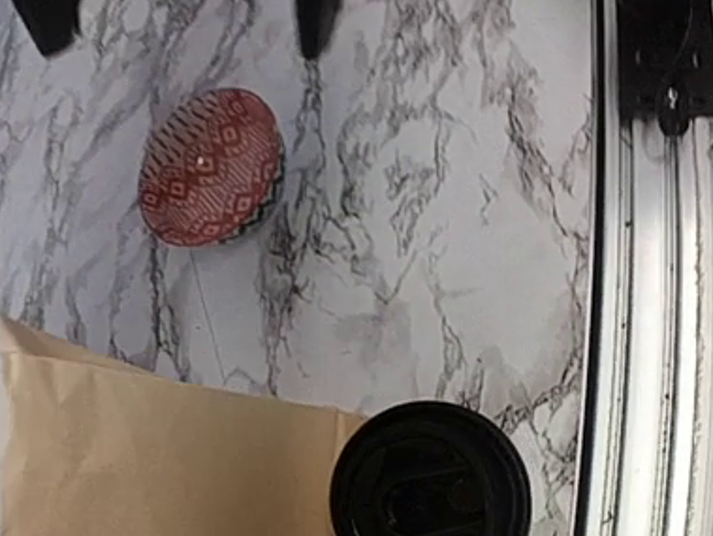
Input: What is the distance between the camera and the surface at 285,15? (in meters)
Output: 0.513
Input: Compare the surface at 450,51 with the surface at 23,343: which one is closer to the camera?
Output: surface at 23,343
Input: Estimate the camera's range to the surface at 392,529. (in meters)
Output: 0.245
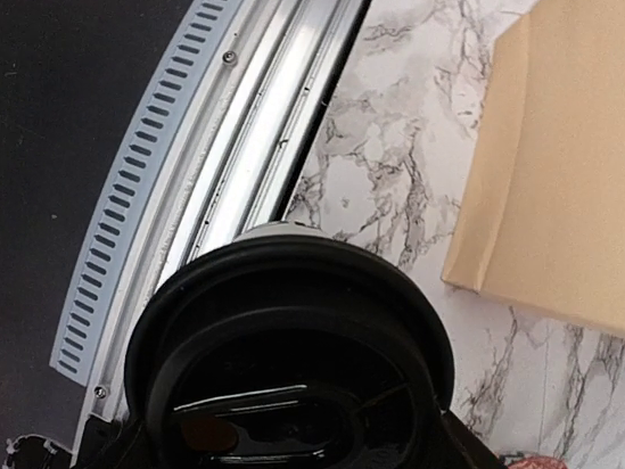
Input: What is the distance between the camera and the surface at 192,211? (in meters)
Output: 0.268
Input: Compare the surface at 68,379 with the surface at 231,419: which one is closer to the camera?
Output: surface at 231,419
Input: Estimate the camera's range to the surface at 319,76. (in meters)
Output: 0.275
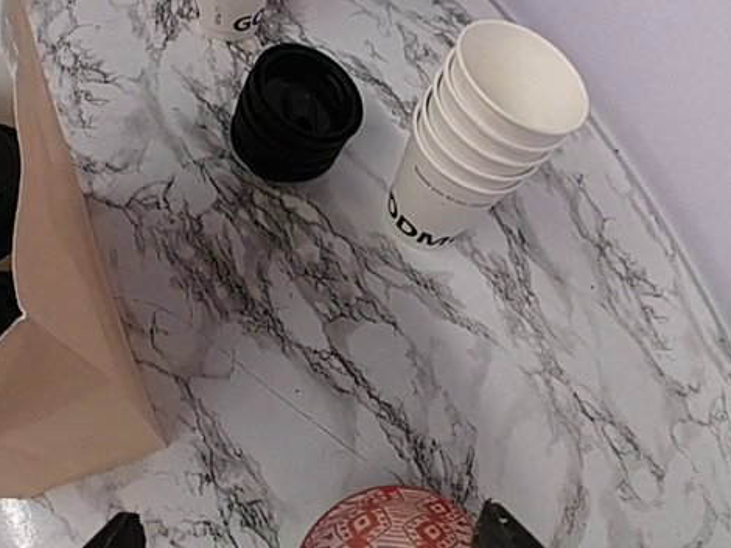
Input: What is the distance between the camera and the surface at 305,61? (in meters)
Output: 0.388
Input: Compare the surface at 568,323 with the surface at 89,189: which one is closer to the camera?
Output: surface at 89,189
Input: Estimate the camera's range to the surface at 549,237. (in meters)
Output: 0.474
